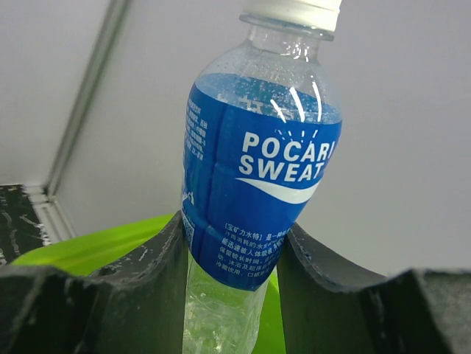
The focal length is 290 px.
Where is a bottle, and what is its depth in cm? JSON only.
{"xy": [263, 118], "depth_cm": 8.2}
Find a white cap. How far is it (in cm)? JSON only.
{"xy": [319, 14], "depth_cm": 8.6}
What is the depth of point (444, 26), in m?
0.300
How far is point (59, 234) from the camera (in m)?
0.679
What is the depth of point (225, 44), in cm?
44.3
